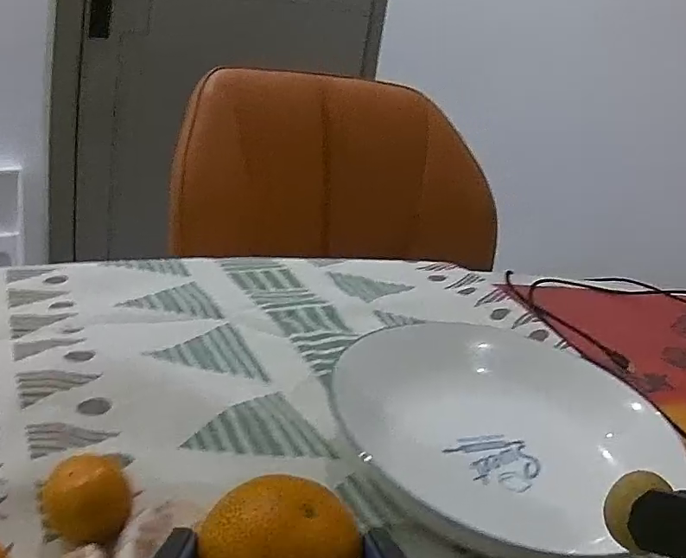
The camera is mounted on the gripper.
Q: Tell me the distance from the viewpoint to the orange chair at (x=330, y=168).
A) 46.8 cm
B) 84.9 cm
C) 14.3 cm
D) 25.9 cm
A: B
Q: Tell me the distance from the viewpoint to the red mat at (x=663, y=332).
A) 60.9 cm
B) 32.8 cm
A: A
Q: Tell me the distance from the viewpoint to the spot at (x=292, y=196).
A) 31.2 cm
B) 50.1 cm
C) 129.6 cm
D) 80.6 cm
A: D
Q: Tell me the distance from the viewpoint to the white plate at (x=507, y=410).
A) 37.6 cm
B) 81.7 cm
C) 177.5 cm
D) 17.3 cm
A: A
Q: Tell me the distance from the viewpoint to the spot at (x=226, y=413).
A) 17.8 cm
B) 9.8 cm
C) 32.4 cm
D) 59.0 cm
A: C
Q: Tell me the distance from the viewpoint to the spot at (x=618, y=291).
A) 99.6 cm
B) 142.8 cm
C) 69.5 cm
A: C
